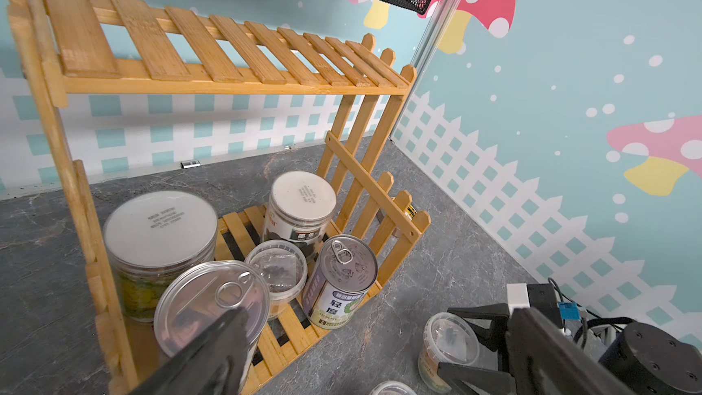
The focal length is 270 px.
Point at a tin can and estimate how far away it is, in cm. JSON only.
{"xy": [342, 278], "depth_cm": 30.9}
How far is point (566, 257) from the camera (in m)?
0.646
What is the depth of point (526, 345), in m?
0.086
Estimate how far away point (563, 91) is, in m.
0.589
